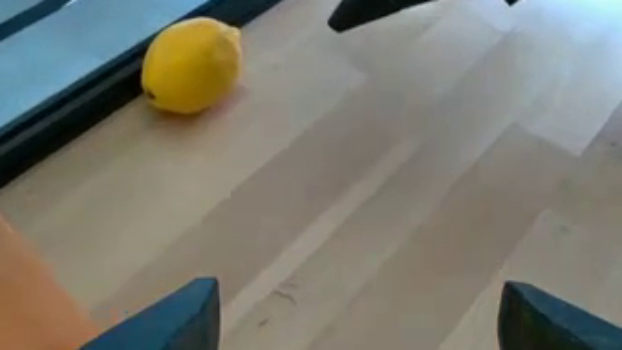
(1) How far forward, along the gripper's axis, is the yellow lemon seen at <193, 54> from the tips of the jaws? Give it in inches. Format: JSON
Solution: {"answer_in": 10.3}
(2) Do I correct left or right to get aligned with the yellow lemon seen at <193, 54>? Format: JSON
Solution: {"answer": "left"}
